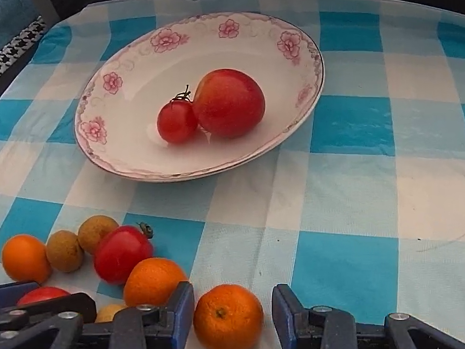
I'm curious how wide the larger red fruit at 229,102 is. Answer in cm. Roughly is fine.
5 centimetres
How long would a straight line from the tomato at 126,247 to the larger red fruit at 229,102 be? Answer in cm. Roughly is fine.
10 centimetres
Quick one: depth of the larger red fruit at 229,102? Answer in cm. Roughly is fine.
21 centimetres
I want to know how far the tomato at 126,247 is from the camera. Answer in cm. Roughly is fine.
19 centimetres
